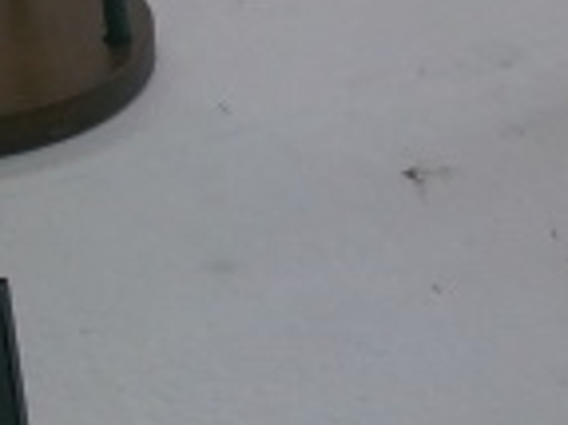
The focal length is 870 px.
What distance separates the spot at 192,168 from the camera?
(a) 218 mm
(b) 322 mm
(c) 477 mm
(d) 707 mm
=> (a)
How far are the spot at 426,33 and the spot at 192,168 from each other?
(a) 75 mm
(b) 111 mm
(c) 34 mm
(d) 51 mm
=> (b)
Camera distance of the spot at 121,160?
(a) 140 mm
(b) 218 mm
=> (b)
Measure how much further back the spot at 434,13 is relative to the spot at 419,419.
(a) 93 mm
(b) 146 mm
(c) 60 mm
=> (b)
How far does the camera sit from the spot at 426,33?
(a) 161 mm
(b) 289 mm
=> (b)
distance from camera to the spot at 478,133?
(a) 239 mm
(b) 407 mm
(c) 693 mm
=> (a)
